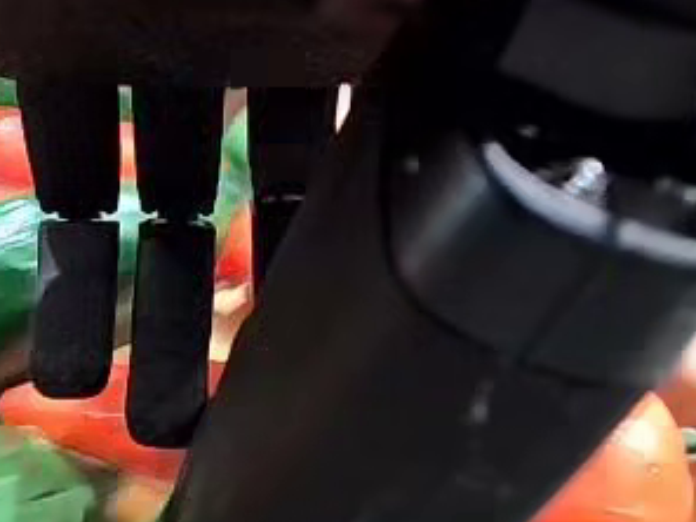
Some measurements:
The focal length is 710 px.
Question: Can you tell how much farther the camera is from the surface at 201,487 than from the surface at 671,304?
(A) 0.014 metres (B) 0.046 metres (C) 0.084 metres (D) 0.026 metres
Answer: (D) 0.026 metres

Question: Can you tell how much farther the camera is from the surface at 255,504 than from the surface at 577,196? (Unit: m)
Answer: 0.021 metres

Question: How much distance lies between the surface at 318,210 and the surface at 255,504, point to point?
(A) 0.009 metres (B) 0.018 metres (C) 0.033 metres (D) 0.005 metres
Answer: (C) 0.033 metres

